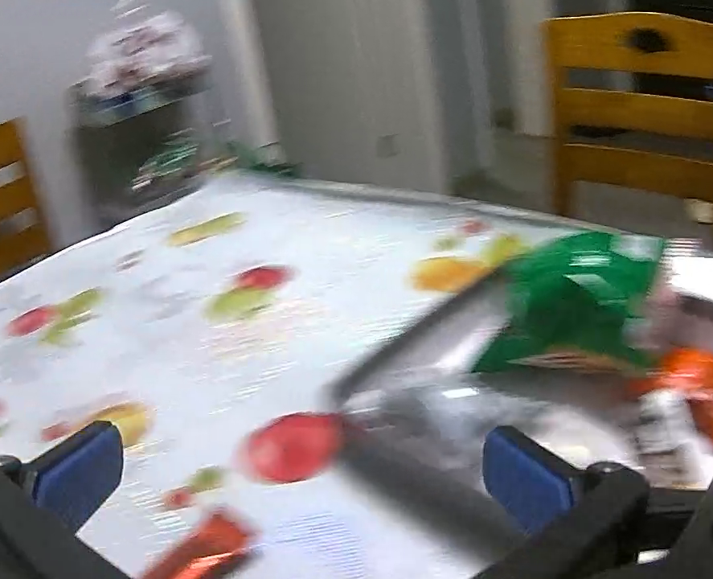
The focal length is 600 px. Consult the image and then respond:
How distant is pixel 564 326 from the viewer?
0.307 metres

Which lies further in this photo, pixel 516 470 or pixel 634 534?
pixel 516 470

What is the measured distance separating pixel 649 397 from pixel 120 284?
1.593ft

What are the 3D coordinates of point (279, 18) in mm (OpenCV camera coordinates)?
(-346, -1292, 2619)

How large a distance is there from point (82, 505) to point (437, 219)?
1.503 feet

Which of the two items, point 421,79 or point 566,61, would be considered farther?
point 421,79

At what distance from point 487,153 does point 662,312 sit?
2.705 meters

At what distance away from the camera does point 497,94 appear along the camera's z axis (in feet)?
10.840

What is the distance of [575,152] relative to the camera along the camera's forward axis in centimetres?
110.6

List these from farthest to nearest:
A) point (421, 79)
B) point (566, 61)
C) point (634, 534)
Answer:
point (421, 79), point (566, 61), point (634, 534)

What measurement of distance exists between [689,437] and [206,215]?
578 mm

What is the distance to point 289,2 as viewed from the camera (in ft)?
8.313

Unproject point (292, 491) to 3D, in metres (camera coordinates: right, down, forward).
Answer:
(-0.033, 0.107, 0.301)

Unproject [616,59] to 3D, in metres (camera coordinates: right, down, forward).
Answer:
(0.502, -0.430, 0.995)

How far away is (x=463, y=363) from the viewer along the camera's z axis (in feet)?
1.151

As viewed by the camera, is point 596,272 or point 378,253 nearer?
point 596,272

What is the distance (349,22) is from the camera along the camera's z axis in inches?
96.13

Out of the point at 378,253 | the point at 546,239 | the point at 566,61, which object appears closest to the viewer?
the point at 546,239

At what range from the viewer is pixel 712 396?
0.273m

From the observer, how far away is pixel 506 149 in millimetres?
3177

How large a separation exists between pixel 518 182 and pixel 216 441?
8.528 feet

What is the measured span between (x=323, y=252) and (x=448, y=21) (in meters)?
2.251

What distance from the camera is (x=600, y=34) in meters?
0.993
